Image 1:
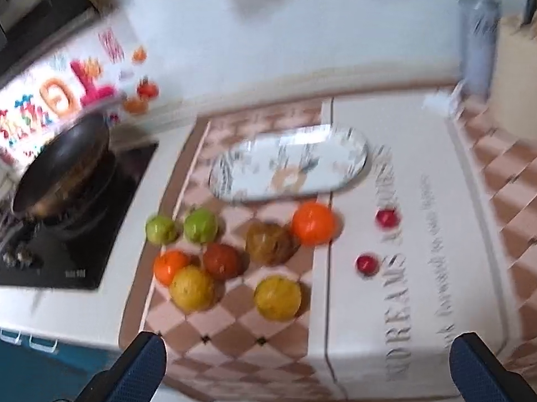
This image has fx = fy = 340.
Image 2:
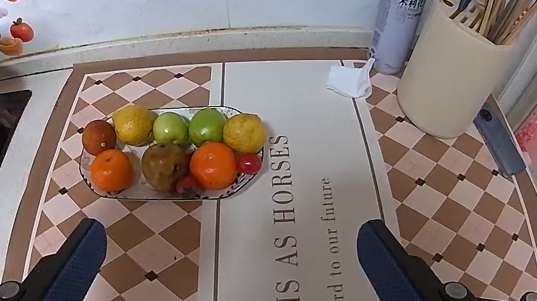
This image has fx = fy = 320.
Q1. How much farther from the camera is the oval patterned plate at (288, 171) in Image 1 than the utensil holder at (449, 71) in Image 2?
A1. 20.9 centimeters

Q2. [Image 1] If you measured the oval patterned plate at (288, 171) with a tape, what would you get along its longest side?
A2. 28.9 centimeters

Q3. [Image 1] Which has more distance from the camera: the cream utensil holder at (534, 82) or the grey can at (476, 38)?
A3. the grey can

